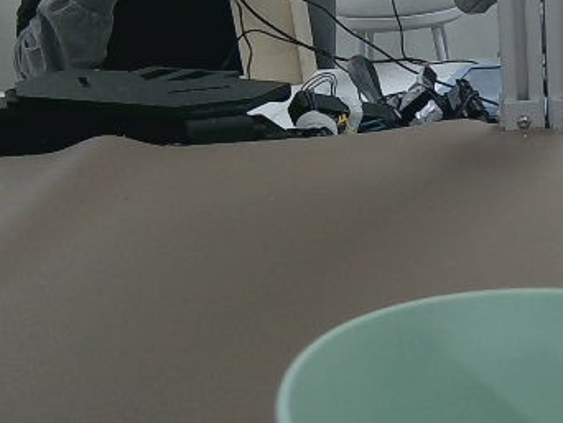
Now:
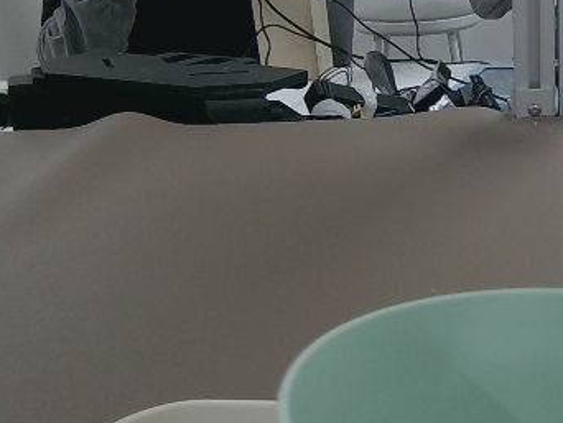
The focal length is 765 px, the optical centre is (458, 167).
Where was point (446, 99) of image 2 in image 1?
[433, 104]
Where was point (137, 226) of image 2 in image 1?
[118, 263]
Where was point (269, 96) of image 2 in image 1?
[251, 112]
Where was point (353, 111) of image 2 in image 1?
[338, 121]
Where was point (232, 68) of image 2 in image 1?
[213, 83]
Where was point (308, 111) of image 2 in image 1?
[292, 123]
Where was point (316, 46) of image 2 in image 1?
[299, 50]
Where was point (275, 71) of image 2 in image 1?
[257, 85]
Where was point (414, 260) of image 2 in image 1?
[406, 295]
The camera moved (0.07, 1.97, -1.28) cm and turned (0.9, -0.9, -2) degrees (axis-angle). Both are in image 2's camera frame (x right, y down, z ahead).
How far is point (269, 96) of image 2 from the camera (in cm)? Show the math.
In image 1: (251, 112)
Lens distortion: small
Without the rotation = (251, 112) rotated by (-0.9, 0.9, 2) degrees = (266, 117)
Disparity in y = 117 - 96 = 21 px
Pixels from centre = 117 - 167 = -50 px
Depth = (focal length * move down - pixels from centre * move ahead) / disparity = (765 * 1.97 - (-50) * (-1.28)) / 21 = (1507.05 - 64) / 21 = 1443.05 / 21 = 68.7 cm
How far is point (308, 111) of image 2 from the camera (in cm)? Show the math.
In image 1: (292, 123)
Lens distortion: small
Without the rotation = (292, 123) rotated by (-0.9, 0.9, 2) degrees = (306, 130)
Disparity in y = 130 - 111 = 19 px
Pixels from centre = 130 - 167 = -37 px
Depth = (focal length * move down - pixels from centre * move ahead) / disparity = (765 * 1.97 - (-37) * (-1.28)) / 19 = (1507.05 - 47.36) / 19 = 1459.69 / 19 = 76.8 cm
